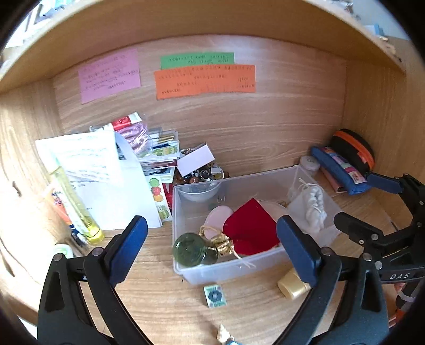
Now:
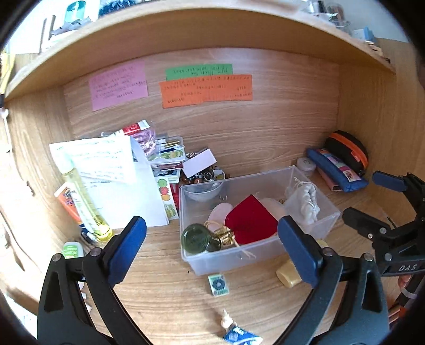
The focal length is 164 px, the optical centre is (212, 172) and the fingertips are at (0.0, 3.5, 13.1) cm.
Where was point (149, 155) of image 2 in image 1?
[140, 151]
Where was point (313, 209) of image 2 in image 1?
[320, 215]
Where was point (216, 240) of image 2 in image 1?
[213, 249]
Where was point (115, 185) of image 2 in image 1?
[104, 184]
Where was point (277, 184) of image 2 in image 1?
[280, 184]
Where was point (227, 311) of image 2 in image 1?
[224, 325]
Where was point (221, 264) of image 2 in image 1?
[218, 274]
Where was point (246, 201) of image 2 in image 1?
[247, 205]
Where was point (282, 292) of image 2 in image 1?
[283, 304]
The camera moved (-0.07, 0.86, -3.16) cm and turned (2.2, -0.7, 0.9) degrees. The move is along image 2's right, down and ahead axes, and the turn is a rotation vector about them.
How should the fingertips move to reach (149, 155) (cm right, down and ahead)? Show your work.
Same point in image 1: (140, 151)
Lens distortion: small
Corrected for the turn = (140, 151) rotated by (-2.2, 0.7, -0.9) degrees = (142, 159)
Parallax in x = 142 - 149 = -7 px, too small to triangulate
Estimated depth ≈ 28.7 cm
Right of the camera ≈ -11.6 cm
Down from the camera ≈ -3.1 cm
From the fingertips = (right, down, depth) - fingertips = (-11.6, -3.1, 28.7) - (0.0, 3.5, 13.1) = (-11.6, -6.6, 15.6) cm
Between the fingers? no
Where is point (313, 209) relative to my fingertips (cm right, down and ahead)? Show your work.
Same point in image 1: (320, 215)
Lens distortion: too large to triangulate
Estimated depth ≈ 22.7 cm
Right of the camera ≈ 16.6 cm
Down from the camera ≈ 6.2 cm
From the fingertips = (right, down, depth) - fingertips = (16.6, 6.2, 22.7) - (0.0, 3.5, 13.1) = (16.6, 2.7, 9.6) cm
Between the fingers? no
